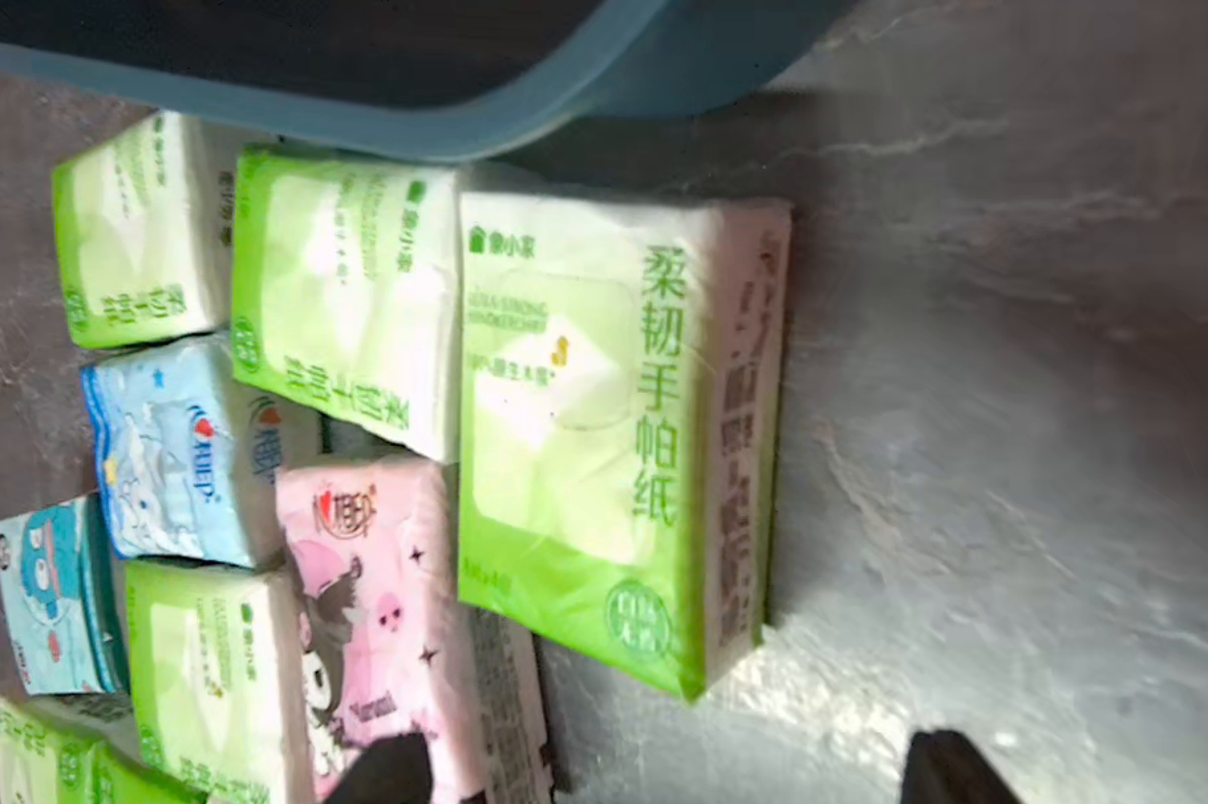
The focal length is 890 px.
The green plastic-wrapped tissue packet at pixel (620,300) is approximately 6 cm in width.
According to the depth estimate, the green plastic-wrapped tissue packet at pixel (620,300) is 14 cm from the camera.
